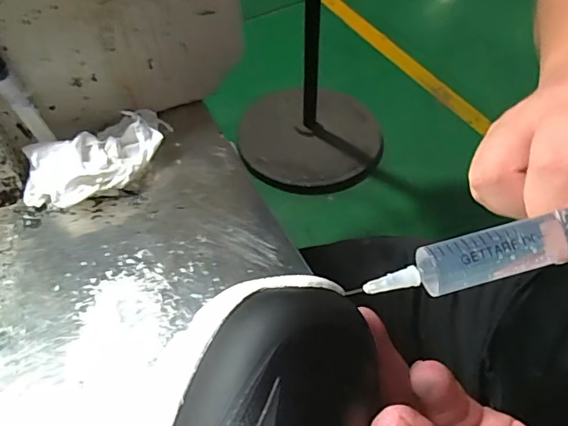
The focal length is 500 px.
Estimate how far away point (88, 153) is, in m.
0.347
